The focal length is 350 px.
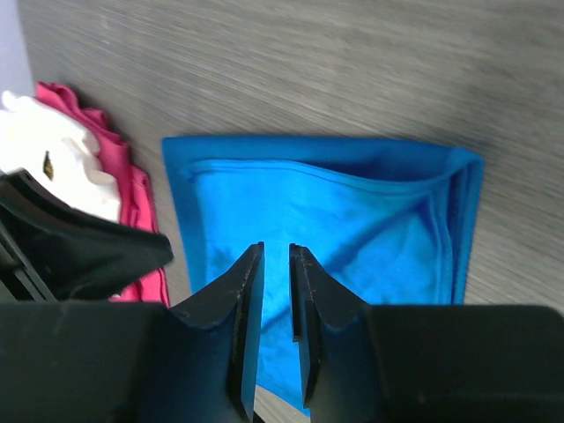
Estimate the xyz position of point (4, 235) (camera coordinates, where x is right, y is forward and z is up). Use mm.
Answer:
(-165, 202, -15)

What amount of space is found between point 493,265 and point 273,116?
0.154 meters

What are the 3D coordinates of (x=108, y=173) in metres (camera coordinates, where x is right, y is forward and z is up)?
(-0.189, 0.371, 0.041)

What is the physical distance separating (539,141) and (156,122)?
0.294m

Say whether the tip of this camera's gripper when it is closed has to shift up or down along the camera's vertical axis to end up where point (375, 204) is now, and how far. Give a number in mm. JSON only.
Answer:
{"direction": "up", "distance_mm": 21}

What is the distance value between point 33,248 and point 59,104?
0.836 ft

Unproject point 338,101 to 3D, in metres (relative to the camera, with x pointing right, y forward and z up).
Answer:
(0.031, 0.194, 0.062)

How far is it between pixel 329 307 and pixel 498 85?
128 mm

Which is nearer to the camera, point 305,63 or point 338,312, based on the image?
point 338,312

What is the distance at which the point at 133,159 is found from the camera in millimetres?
375

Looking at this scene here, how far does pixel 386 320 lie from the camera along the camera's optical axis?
0.108 ft

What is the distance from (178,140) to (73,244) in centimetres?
11.4

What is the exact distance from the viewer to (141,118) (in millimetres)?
338

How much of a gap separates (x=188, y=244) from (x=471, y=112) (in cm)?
25.4

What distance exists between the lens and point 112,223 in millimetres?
268

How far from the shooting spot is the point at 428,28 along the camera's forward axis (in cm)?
15.4

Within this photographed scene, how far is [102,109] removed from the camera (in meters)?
0.387

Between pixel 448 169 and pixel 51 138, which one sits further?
pixel 51 138

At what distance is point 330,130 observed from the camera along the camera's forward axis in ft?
0.669

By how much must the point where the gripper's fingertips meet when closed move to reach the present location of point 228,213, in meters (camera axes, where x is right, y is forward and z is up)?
(-0.043, 0.141, 0.016)

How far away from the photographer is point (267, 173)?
238mm

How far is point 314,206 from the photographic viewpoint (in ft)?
0.694

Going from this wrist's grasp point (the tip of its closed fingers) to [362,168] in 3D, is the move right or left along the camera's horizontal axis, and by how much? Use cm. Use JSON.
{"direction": "right", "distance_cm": 4.5}

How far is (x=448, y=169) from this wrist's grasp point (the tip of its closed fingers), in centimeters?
8.3

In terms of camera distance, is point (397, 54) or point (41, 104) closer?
point (397, 54)

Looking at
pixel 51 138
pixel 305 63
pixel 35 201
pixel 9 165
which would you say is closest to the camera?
pixel 305 63

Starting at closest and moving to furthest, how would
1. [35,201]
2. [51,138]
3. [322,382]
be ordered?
[322,382], [35,201], [51,138]
